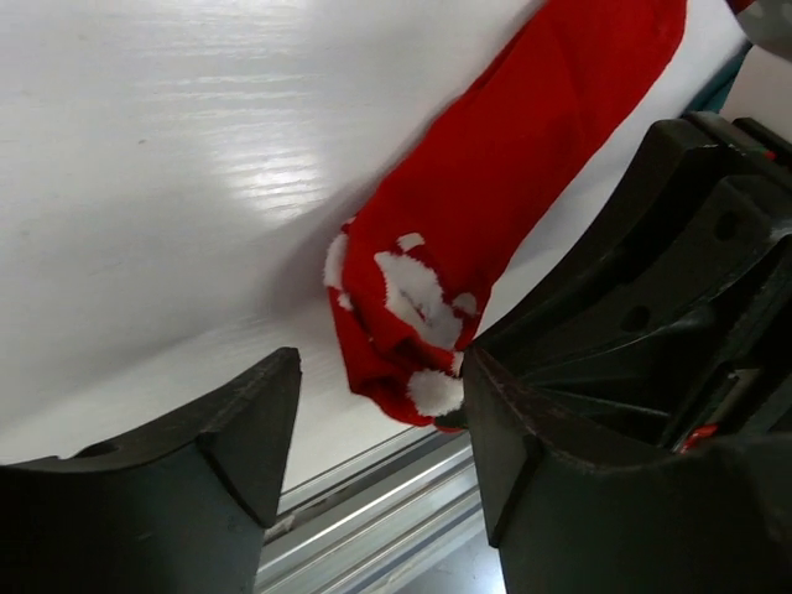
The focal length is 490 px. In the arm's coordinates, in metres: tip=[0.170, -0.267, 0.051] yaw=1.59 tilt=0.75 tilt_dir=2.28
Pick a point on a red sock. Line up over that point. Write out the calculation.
Red sock: pixel (416, 262)
Where the gripper would land: (360, 341)
Offset right in the image ~ 0.040 m
Offset up in the image ~ 0.011 m
Image right, in the arm's axes = (cos(yaw), sin(yaw)) = (cos(1.59), sin(1.59)) = (-0.019, 1.000)
Image up, in the arm's axes = (-sin(yaw), cos(yaw)) = (-1.000, -0.019)
Move = offset right * image right + offset up * image up = 0.040 * (-0.019, 1.000) + 0.011 * (-1.000, -0.019) = (-0.012, 0.040) m
New position = tip + move = (0.170, -0.267) + (-0.012, 0.040) = (0.158, -0.227) m
Length of the move = sqrt((-0.012)**2 + 0.040**2) = 0.042 m
Lined up before moving (within 0.02 m)? 0.042 >= 0.02, so no
